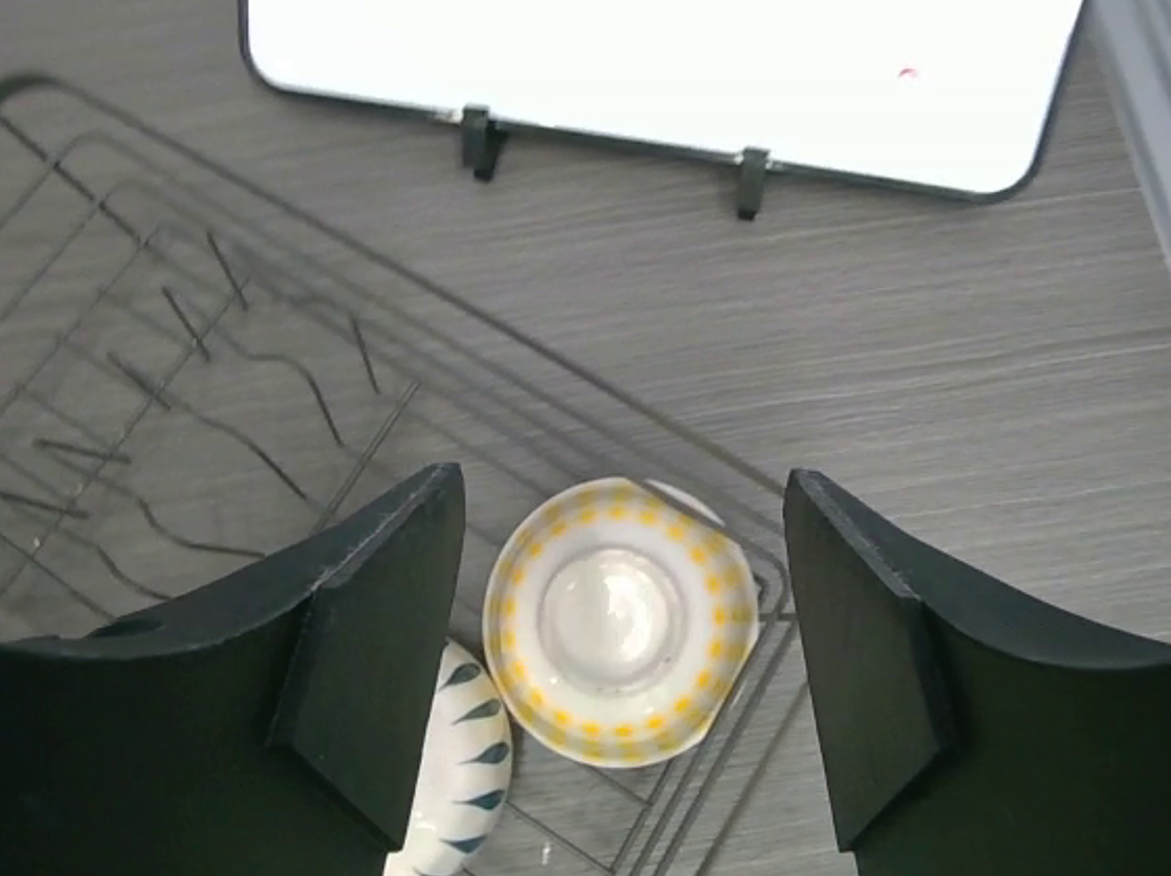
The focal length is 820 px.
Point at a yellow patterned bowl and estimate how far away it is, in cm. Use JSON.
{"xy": [620, 603], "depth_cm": 30.9}
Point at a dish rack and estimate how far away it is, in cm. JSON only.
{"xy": [203, 372], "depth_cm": 42.1}
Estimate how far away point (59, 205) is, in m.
0.451
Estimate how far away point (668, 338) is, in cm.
42.1
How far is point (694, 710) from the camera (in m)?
0.316
